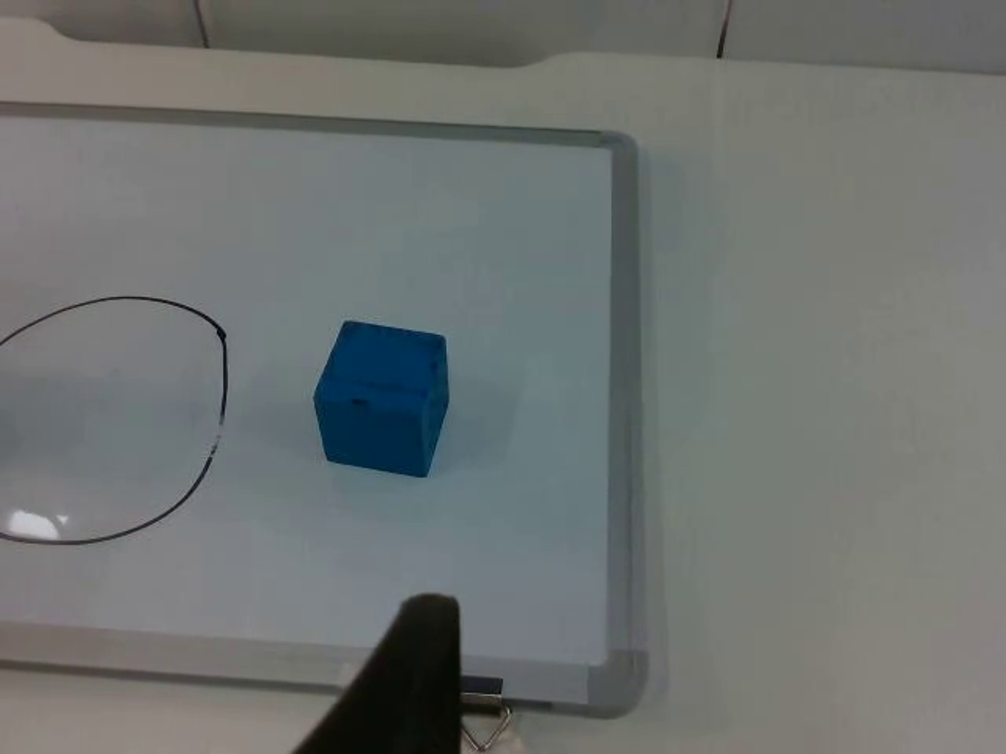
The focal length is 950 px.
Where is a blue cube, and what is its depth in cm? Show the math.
Position in the image: (381, 398)
Endpoints: (369, 467), (394, 327)
Apparent size = √((394 - 369)² + (467 - 327)²) = 142 px
Actual size ≈ 6.9 cm
Depth = focal length · actual size / apparent size = 950 · 6.9 / 142 = 46.2 cm
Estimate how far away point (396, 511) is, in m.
0.448
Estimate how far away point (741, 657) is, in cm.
40.6
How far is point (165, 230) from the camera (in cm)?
57.7
